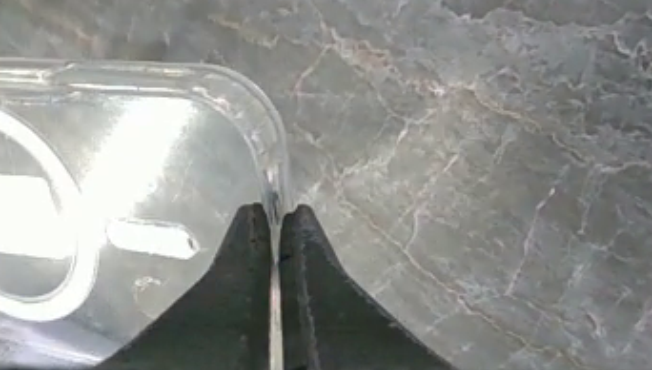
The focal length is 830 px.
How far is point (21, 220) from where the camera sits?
180mm

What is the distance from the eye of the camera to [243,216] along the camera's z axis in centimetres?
13.6

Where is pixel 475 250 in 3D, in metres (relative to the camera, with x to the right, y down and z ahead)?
(0.041, 0.018, 0.232)

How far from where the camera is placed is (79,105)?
15.9cm

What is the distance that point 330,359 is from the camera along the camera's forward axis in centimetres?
8.2

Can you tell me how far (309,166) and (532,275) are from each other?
0.068m

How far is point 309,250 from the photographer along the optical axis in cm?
11.8

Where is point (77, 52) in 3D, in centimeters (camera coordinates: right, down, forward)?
(-7.4, -3.9, 23.8)

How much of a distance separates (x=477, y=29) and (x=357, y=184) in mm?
55

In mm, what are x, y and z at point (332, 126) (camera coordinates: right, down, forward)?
(2, -16, 227)

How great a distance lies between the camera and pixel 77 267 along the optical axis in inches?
7.13

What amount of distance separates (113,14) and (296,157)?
0.217 ft

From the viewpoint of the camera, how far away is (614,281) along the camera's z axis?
225mm

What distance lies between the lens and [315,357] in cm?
8.2

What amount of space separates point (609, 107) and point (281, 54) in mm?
85

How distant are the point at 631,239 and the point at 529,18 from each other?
0.065m

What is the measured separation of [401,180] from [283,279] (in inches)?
4.79

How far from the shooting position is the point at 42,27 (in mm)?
238
